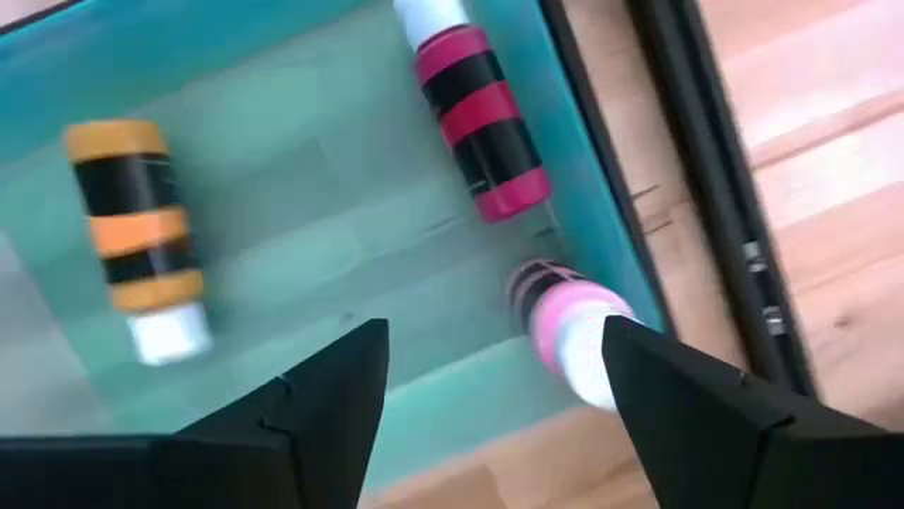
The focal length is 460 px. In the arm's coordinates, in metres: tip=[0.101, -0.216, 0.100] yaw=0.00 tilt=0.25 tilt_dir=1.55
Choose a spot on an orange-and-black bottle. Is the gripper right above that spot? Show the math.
Orange-and-black bottle: at (134, 232)
Going straight down, the gripper lands at: (482, 267)
Gap right in the picture ≈ -0.140 m
Gap up in the picture ≈ 0.018 m
Picture right, in the arm's axes = (cos(yaw), sin(yaw)) = (cos(0.00), sin(0.00)) = (1.000, 0.000)
Picture up, in the arm's axes = (-sin(yaw), cos(yaw)) = (0.000, 1.000)
Move = gap right × picture right + gap up × picture up = -0.140 × (1.000, 0.000) + 0.018 × (0.000, 1.000) = (-0.140, 0.018) m
Target = tip + move = (0.101, -0.216) + (-0.140, 0.018) = (-0.039, -0.198) m
Distance to move = √((-0.140)² + 0.018²) = 0.141 m
Lined up (within 0.02 m)? 0.141 ≥ 0.02, so no
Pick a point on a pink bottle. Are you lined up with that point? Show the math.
Pink bottle: at (567, 318)
Going straight down, the gripper lands at: (482, 267)
Gap right in the picture ≈ 0.021 m
Gap up in the picture ≈ -0.004 m
Picture right, in the arm's axes = (cos(yaw), sin(yaw)) = (cos(0.00), sin(0.00)) = (1.000, 0.000)
Picture up, in the arm's axes = (-sin(yaw), cos(yaw)) = (0.000, 1.000)
Move = gap right × picture right + gap up × picture up = 0.021 × (1.000, 0.000) + (-0.004) × (0.000, 1.000) = (0.021, -0.004) m
Target = tip + move = (0.101, -0.216) + (0.021, -0.004) = (0.122, -0.220) m
Distance to move = √(0.021² + (-0.004)²) = 0.021 m
Lined up (within 0.02 m)? 0.021 ≥ 0.02, so no
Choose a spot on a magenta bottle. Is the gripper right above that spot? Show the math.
Magenta bottle: at (480, 120)
Going straight down, the gripper lands at: (482, 267)
Gap right in the picture ≈ -0.003 m
Gap up in the picture ≈ 0.063 m
Picture right, in the arm's axes = (cos(yaw), sin(yaw)) = (cos(0.00), sin(0.00)) = (1.000, 0.000)
Picture up, in the arm's axes = (-sin(yaw), cos(yaw)) = (0.000, 1.000)
Move = gap right × picture right + gap up × picture up = -0.003 × (1.000, 0.000) + 0.063 × (0.000, 1.000) = (-0.003, 0.063) m
Target = tip + move = (0.101, -0.216) + (-0.003, 0.063) = (0.098, -0.153) m
Distance to move = √((-0.003)² + 0.063²) = 0.063 m
Lined up (within 0.02 m)? 0.063 ≥ 0.02, so no
